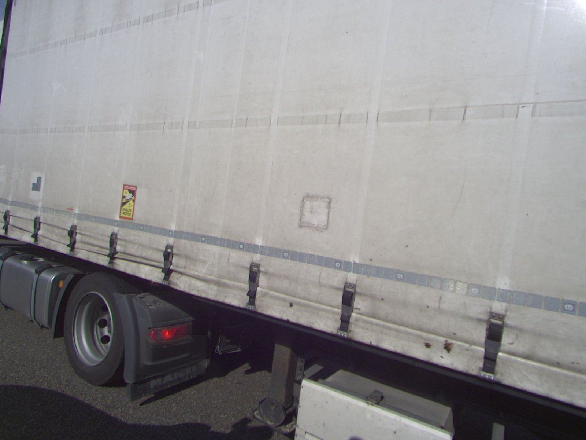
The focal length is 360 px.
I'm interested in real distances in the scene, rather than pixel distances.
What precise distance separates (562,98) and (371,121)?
0.77 meters

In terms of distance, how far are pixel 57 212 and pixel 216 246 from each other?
2078mm

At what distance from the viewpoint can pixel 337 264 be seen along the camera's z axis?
80.2 inches

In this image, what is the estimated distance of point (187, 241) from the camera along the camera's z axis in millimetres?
2449

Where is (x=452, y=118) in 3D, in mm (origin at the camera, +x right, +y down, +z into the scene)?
(722, -439, 1634)

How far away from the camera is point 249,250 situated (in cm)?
210

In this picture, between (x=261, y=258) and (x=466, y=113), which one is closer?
(x=466, y=113)

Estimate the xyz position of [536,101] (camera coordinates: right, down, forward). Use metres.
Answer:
(0.90, -0.42, 1.33)

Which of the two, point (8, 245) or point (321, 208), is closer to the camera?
point (321, 208)

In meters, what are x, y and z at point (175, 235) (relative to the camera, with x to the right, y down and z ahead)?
(-0.91, 0.12, 2.84)

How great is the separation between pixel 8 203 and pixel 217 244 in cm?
324

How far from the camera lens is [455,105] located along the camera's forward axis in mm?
1496

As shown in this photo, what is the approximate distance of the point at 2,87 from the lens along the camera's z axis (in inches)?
189

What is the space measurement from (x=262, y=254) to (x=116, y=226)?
1.49 m

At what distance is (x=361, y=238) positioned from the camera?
1.79 meters

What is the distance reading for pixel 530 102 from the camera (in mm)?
1335

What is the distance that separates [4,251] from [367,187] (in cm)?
454

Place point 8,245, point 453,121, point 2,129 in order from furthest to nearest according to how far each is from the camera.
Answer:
point 8,245 > point 2,129 > point 453,121

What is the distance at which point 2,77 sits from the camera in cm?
464

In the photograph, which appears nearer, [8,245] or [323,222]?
[323,222]

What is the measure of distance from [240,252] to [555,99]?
5.53 ft

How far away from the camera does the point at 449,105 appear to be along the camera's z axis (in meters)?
1.50

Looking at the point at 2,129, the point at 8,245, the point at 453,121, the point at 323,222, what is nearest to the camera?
the point at 453,121
